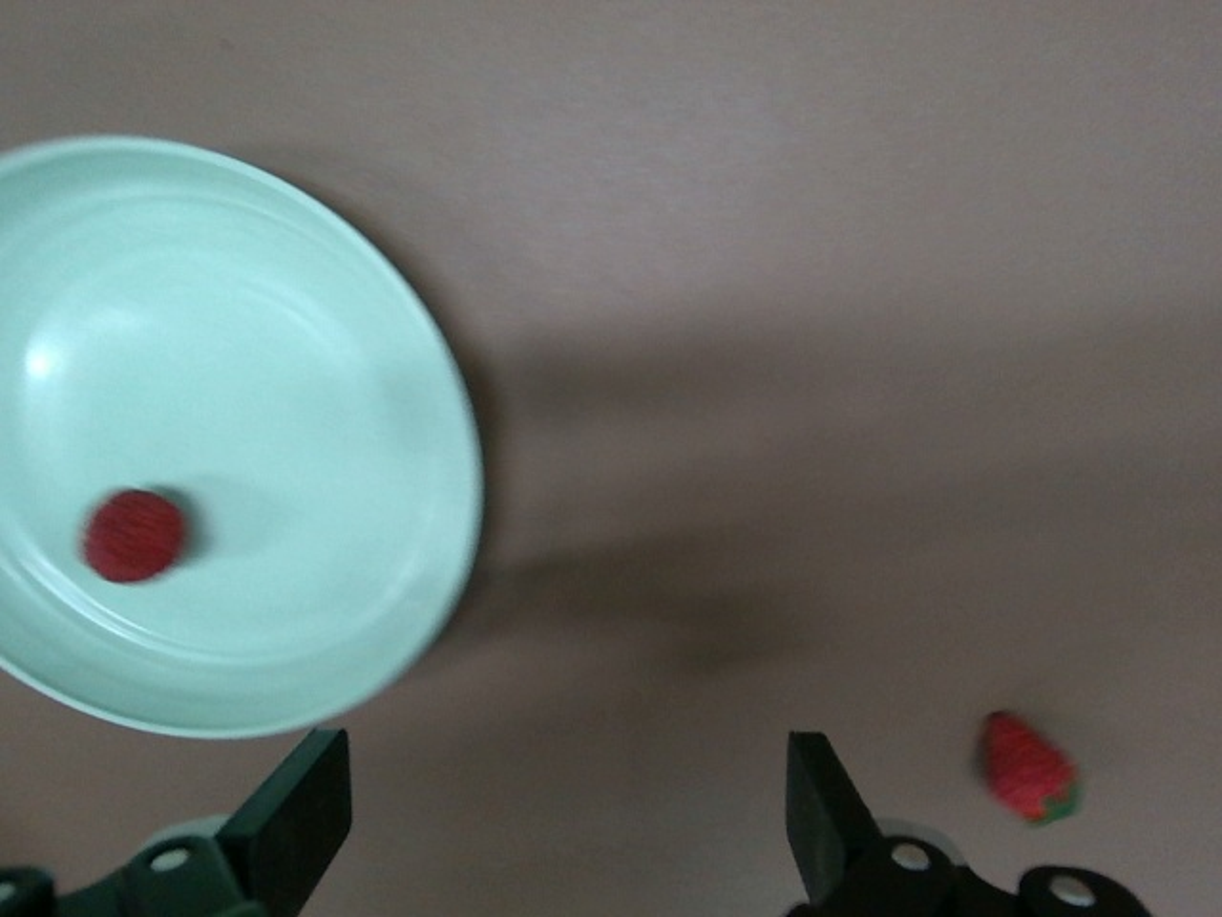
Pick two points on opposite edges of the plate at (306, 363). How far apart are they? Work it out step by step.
Actual span ≈ 19.2 cm
Edge pixels: (242, 163), (242, 738)
Apparent span = 738 - 163 = 575 px
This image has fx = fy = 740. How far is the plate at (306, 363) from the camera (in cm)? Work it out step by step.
Distance from the camera = focal length × actual span / apparent span = 740 × 19.2 / 575 = 24.7 cm
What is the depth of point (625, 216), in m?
0.241
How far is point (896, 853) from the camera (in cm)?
10.5
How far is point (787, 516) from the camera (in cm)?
26.6
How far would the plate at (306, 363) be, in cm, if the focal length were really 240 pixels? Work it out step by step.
Distance from the camera = focal length × actual span / apparent span = 240 × 19.2 / 575 = 8.0 cm
